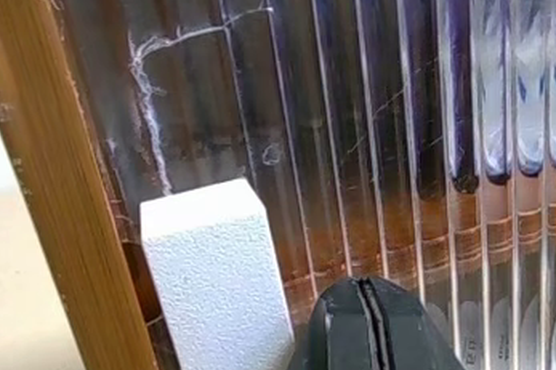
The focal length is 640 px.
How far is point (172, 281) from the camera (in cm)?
8.9
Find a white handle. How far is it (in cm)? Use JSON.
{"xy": [217, 314], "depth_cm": 9.3}
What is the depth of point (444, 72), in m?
0.115
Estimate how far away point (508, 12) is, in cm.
11.1
